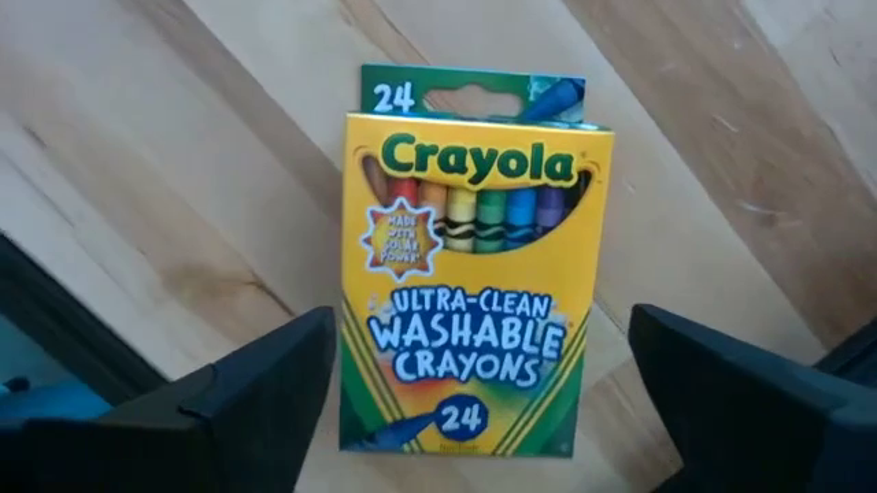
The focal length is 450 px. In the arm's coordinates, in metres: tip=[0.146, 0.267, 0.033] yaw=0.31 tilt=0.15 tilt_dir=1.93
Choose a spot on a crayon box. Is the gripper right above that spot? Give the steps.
Crayon box: pixel (473, 260)
Going straight down, the gripper lands at: (485, 307)
Gap right in the image: about -0.003 m
Gap up in the image: about 0.013 m
Image right, in the arm's axes = (cos(yaw), sin(yaw)) = (cos(0.31), sin(0.31)) = (0.952, 0.305)
Image up, in the arm's axes = (-sin(yaw), cos(yaw)) = (-0.305, 0.952)
Move = gap right * image right + gap up * image up = -0.003 * (0.952, 0.305) + 0.013 * (-0.305, 0.952) = (-0.007, 0.011) m
Goal = tip + move = (0.146, 0.267) + (-0.007, 0.011) = (0.139, 0.278) m
Length of the move = sqrt((-0.007)^2 + 0.011^2) = 0.013 m
Lined up (within 0.02 m)? 0.013 < 0.02, so yes
